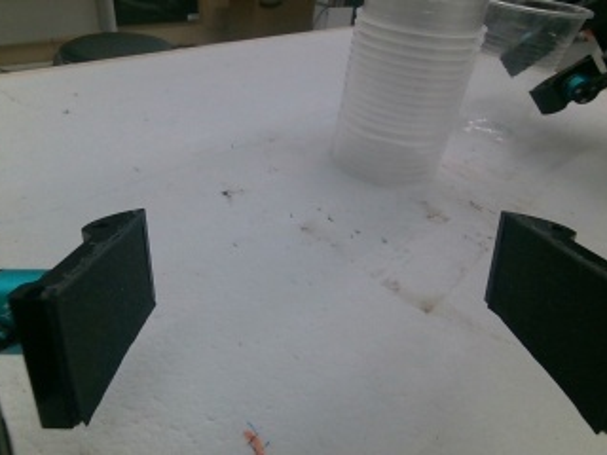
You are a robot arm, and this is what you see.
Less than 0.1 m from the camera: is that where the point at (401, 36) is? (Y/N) N.
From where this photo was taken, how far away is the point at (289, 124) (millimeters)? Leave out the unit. 315
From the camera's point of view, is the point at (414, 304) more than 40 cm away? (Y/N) N.
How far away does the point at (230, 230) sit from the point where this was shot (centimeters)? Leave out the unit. 20.4
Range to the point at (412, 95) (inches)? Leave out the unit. 8.8
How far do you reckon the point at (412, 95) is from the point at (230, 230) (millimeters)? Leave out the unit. 121
